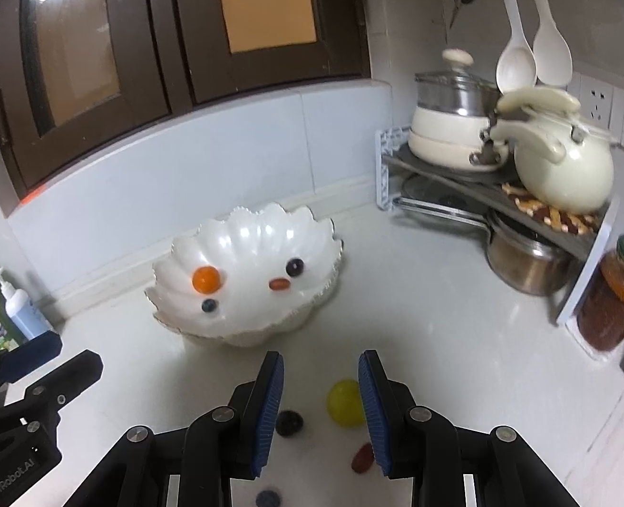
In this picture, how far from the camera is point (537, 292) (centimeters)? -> Approximately 34.0cm.
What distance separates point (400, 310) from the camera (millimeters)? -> About 371mm from the camera.
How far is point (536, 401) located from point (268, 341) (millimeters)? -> They're about 338mm apart.
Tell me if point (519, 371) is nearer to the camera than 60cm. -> Yes
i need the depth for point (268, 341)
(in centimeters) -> I'd estimate 35.8cm.
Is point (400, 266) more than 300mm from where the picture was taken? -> Yes
